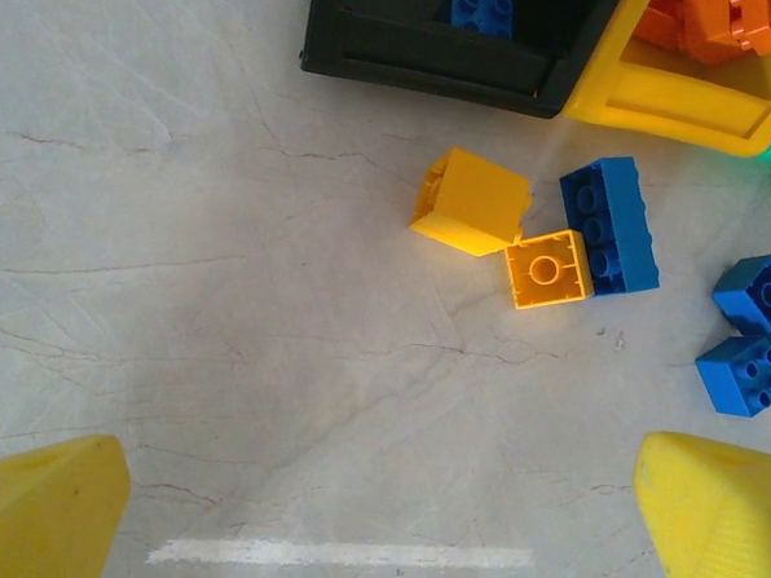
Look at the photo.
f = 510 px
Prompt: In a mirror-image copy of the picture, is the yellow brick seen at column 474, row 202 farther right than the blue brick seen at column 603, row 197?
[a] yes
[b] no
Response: [a]

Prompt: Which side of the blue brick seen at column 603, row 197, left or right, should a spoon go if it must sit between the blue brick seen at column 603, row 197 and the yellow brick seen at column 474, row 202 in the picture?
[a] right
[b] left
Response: [b]

